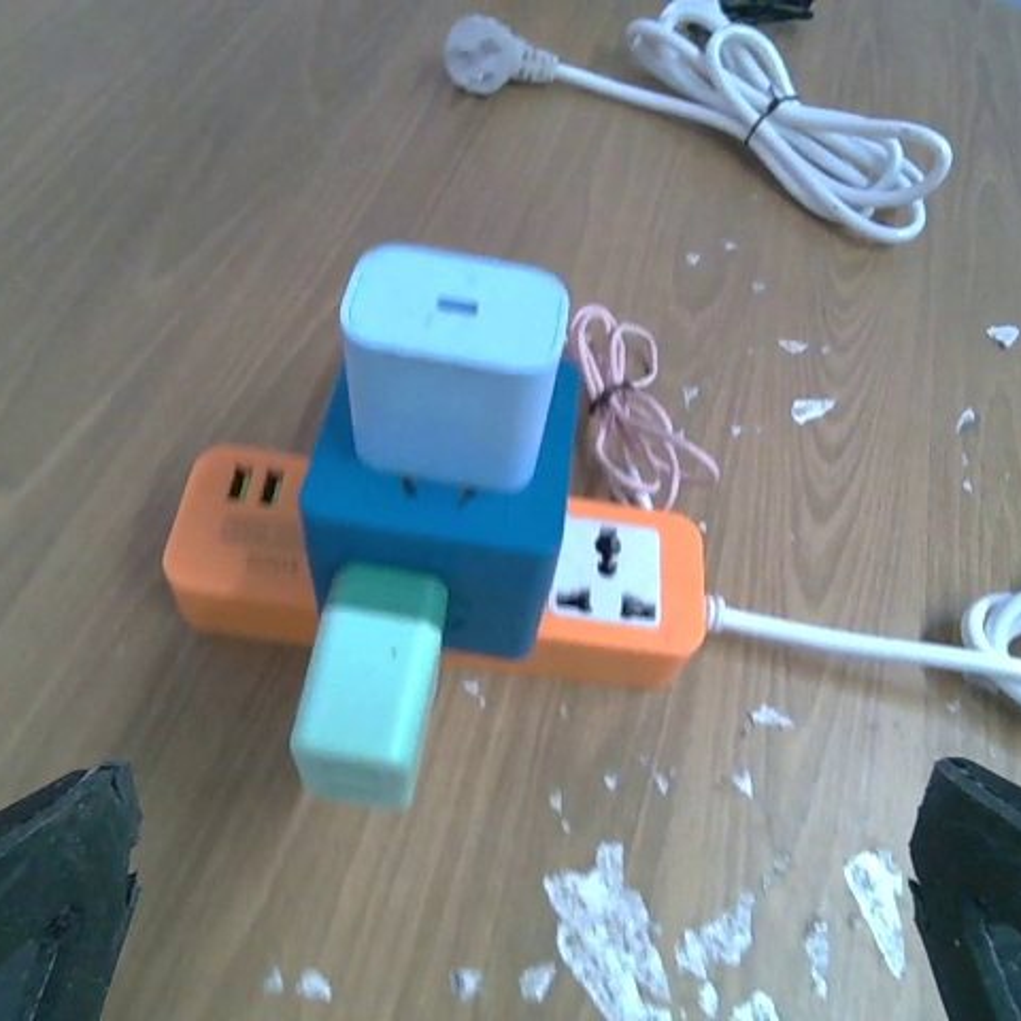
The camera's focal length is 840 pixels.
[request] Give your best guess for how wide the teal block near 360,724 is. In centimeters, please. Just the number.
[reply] 2.6
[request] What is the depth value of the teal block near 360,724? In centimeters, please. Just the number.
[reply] 17.1
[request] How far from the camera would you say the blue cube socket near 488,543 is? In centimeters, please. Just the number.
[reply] 18.1
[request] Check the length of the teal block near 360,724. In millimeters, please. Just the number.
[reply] 52
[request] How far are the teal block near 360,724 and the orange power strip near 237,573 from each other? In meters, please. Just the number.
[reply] 0.084
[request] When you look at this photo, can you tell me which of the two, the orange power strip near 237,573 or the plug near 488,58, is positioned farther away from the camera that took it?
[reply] plug
